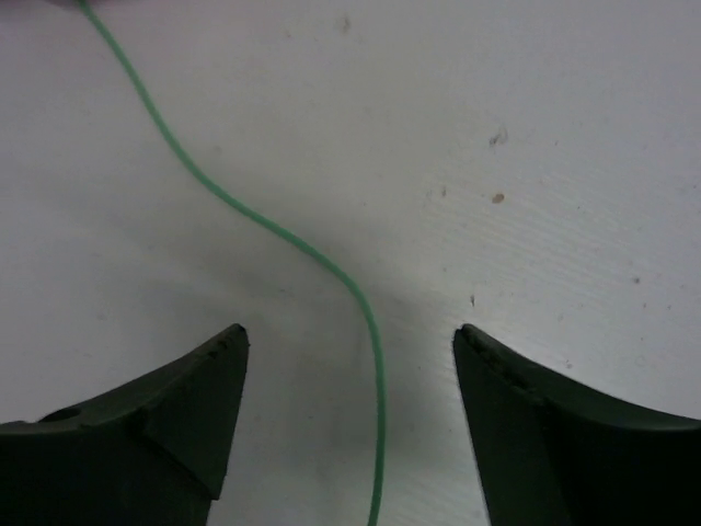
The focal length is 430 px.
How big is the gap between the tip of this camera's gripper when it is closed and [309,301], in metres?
0.046

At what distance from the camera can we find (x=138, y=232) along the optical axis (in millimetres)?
194

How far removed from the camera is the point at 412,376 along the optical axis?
18.7 centimetres

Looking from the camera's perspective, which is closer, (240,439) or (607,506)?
(607,506)

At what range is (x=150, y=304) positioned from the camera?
0.626 ft

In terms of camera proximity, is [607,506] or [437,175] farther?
[437,175]

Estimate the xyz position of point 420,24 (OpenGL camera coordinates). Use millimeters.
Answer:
(30, 113, -201)

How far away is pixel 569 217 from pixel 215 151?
163 millimetres

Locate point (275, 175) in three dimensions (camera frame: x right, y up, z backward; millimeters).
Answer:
(-36, 41, -195)

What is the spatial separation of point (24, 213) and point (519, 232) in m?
0.225

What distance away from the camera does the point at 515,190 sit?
0.194 metres

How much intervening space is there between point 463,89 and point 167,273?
159mm

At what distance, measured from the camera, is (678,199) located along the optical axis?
0.193 metres

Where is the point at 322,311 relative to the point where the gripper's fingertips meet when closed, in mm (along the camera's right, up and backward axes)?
(-13, 3, -41)

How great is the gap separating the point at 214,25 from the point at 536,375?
0.670ft

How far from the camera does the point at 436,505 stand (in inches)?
7.19

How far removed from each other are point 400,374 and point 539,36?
0.553 ft

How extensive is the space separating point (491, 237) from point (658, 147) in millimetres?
89

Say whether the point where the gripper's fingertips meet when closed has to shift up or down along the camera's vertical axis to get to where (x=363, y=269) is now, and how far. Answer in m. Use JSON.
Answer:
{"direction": "up", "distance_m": 0.022}

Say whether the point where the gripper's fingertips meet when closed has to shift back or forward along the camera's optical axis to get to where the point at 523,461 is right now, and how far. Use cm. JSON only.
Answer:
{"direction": "back", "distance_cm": 6.0}

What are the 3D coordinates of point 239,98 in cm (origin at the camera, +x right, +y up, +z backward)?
(-5.4, 7.8, -19.9)

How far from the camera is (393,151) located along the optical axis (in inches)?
7.71

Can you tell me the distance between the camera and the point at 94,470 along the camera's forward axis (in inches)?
2.38

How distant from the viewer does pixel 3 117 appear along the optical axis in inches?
7.82
